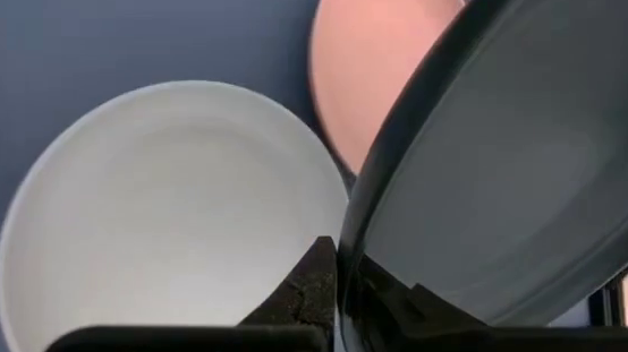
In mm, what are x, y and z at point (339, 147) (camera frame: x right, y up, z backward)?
(17, 20, -259)

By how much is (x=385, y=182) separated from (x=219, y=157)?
16.3cm

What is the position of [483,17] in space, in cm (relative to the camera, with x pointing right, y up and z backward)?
(3.3, 3.1, -7.3)

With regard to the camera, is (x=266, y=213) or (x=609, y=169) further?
(x=266, y=213)

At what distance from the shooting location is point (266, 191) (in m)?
0.245

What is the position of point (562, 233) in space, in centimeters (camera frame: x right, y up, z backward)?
(11.7, -2.7, -17.6)

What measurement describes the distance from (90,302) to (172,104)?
11.3cm

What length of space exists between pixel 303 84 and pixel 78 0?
141mm

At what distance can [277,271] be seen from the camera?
248mm

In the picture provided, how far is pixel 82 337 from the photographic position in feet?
0.112

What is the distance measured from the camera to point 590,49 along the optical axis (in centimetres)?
12.5

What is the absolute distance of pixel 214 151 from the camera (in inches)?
8.77

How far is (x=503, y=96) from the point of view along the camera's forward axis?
0.118 metres

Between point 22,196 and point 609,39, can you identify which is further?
point 22,196

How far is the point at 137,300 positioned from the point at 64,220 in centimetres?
5.8

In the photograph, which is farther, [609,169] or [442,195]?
[609,169]

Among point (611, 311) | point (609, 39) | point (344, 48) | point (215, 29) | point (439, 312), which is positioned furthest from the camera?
point (611, 311)

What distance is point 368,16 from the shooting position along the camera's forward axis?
29.0 cm

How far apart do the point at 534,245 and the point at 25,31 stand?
0.265 meters

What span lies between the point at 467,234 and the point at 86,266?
18.2cm

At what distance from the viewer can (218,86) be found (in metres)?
0.207

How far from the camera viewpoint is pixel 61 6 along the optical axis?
0.184 metres

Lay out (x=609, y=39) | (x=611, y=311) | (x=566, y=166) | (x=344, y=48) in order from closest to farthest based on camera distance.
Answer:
(x=609, y=39)
(x=566, y=166)
(x=344, y=48)
(x=611, y=311)
